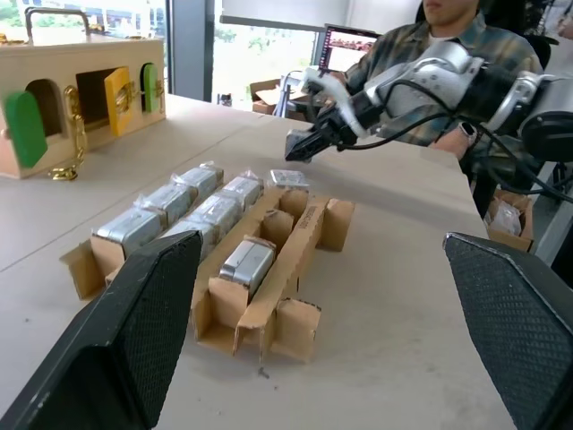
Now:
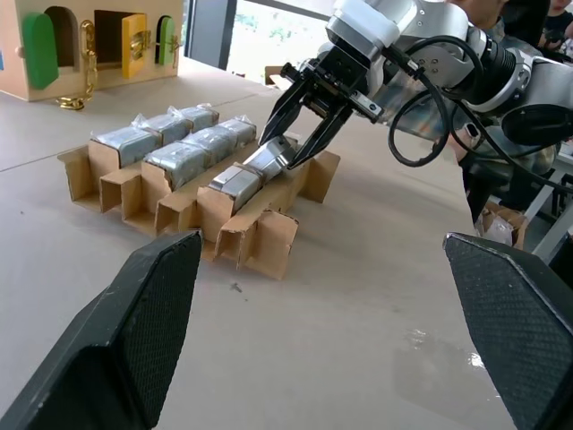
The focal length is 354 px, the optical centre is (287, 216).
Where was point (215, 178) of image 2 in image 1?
[226, 262]
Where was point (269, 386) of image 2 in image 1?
out of view
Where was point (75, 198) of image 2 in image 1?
[83, 296]
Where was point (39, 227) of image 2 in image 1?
[50, 340]
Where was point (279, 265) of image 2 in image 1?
[306, 345]
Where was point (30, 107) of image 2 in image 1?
[22, 185]
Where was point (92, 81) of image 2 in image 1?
[82, 144]
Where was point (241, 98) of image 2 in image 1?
[233, 134]
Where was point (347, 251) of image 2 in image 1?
[370, 306]
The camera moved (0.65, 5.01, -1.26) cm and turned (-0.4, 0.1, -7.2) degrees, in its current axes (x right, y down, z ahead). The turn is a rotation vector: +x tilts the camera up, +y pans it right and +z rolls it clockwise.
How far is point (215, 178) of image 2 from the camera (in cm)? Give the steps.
Match in image 1: (226, 262)
Lens distortion: small
With the camera's turn undone = (226, 262) rotated by (0.4, -0.1, 7.2) degrees = (220, 251)
Shift in y = 251 - 178 = 73 px
Pixels from centre = 251 - 216 = 35 px
Depth = (focal length × move down - pixels from centre × move ahead) / shift = (354 × 5.01 - 35 × (-1.26)) / 73 = (1773.54 - (-44.1)) / 73 = 1817.64 / 73 = 24.9 cm
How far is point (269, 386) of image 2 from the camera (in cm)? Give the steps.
Match in image 1: out of view, so can't triangulate
Depth by eye ≈ 18.0 cm
